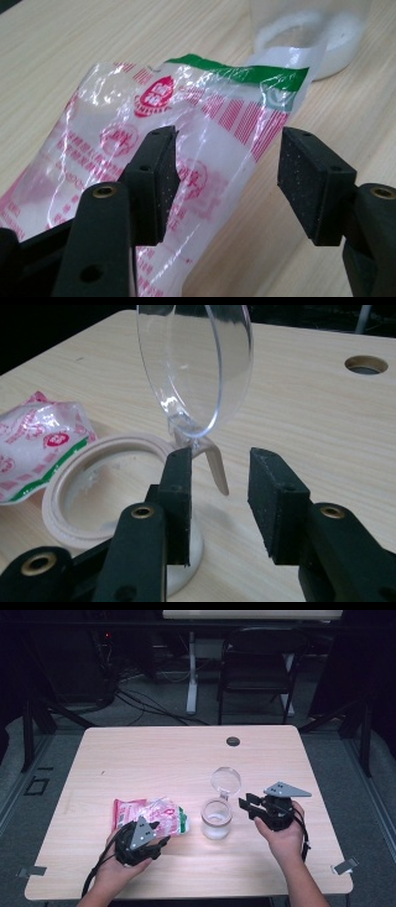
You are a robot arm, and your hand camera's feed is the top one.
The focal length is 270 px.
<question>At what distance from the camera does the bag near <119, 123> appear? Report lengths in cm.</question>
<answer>15 cm</answer>
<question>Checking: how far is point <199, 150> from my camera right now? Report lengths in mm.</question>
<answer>134 mm</answer>
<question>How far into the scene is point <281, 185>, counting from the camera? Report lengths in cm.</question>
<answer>11 cm</answer>
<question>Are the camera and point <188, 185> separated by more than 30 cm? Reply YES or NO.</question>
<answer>NO</answer>
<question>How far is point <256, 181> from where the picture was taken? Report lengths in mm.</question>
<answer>166 mm</answer>
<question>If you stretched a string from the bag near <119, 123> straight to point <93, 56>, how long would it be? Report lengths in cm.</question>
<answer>17 cm</answer>
